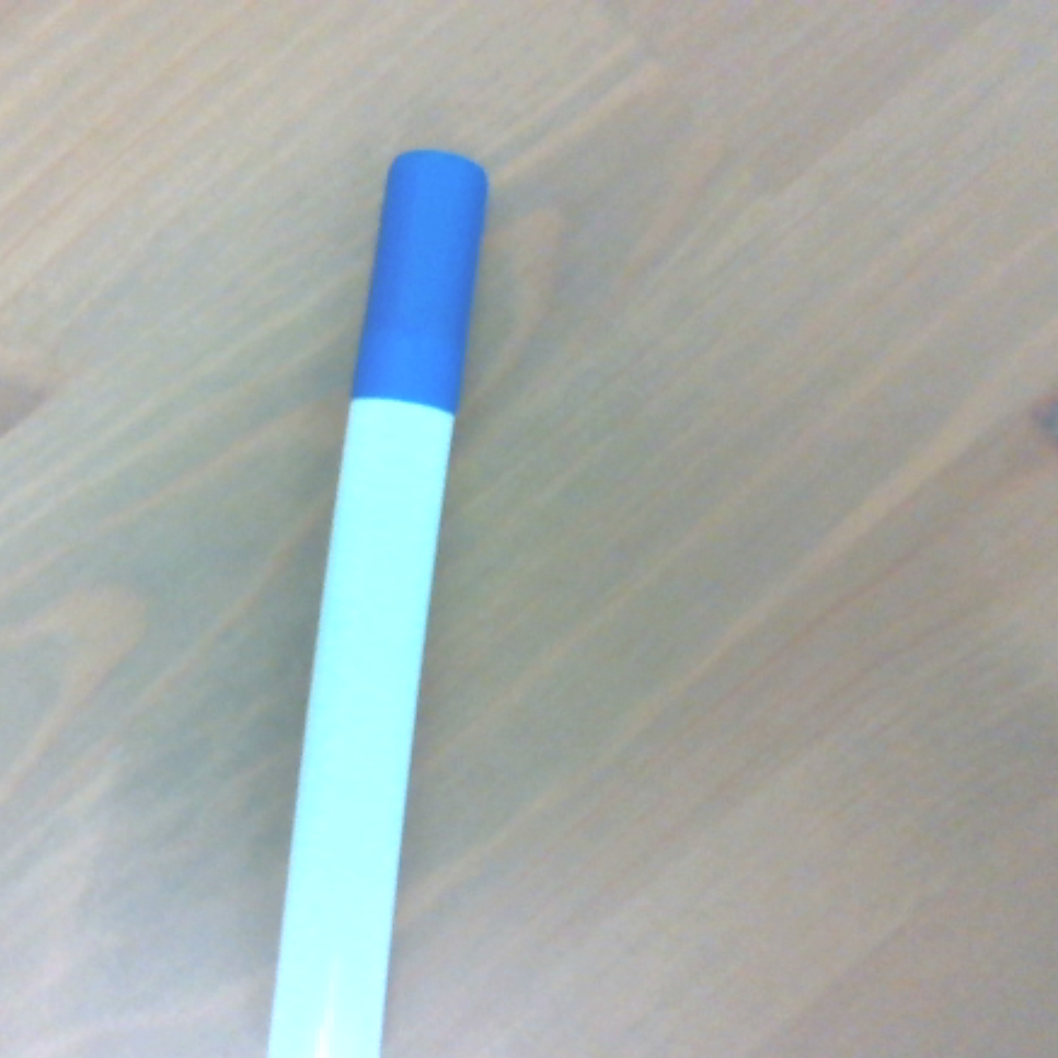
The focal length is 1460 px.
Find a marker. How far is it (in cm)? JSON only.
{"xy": [337, 918], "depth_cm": 19.1}
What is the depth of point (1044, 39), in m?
0.216
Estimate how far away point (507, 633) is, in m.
0.209
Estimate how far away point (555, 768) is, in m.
0.208
